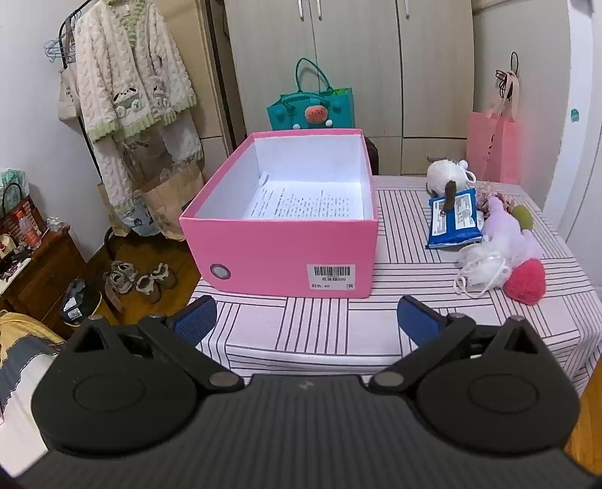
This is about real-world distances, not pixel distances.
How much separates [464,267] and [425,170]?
3.530 feet

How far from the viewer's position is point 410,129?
3.681 feet

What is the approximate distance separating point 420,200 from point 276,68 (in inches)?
35.22

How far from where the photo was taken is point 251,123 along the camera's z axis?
1179 mm

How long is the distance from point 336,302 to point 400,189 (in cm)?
29.1

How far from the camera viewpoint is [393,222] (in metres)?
0.422

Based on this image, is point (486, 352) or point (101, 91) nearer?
point (486, 352)

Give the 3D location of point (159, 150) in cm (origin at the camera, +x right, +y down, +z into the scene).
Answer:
(-80.1, -45.5, 136.4)

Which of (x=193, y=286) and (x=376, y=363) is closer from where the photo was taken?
(x=376, y=363)

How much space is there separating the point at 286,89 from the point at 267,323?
1050 millimetres

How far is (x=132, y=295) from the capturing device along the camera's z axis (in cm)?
122.8

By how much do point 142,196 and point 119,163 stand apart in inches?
10.00

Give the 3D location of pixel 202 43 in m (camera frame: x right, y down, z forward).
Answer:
(-0.482, -0.892, 1.044)

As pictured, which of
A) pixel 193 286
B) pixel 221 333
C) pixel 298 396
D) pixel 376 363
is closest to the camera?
pixel 298 396

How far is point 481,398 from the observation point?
0.046 metres

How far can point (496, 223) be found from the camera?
1.010ft

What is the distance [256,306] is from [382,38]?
110.7cm

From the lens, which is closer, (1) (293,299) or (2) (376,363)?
(2) (376,363)

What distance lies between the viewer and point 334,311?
0.300 metres

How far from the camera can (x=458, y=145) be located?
1.131 metres

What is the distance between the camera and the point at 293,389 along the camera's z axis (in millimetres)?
57

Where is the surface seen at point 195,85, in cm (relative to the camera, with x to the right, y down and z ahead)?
(-53.7, -72.6, 117.8)

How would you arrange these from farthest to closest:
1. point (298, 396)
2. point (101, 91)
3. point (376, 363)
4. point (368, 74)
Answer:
point (368, 74) → point (101, 91) → point (376, 363) → point (298, 396)
